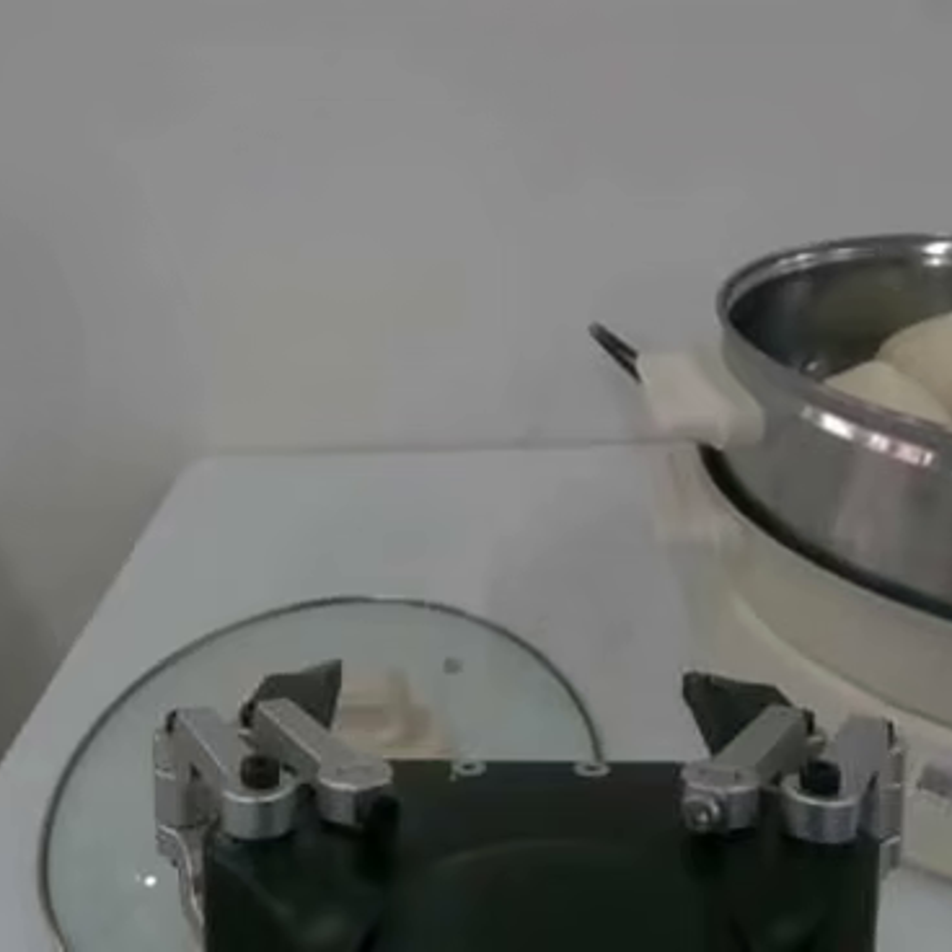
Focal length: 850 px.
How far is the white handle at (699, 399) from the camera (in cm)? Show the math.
True span ~ 4.9 cm
Endpoints: (645, 399), (754, 399)
Span in pixels = 754 - 645 = 109 px
Depth = focal length * true span / span in pixels = 850 * 4.9 / 109 = 38.2 cm
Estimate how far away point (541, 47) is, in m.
0.595
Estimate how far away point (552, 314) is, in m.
0.695
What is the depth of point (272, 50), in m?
0.598
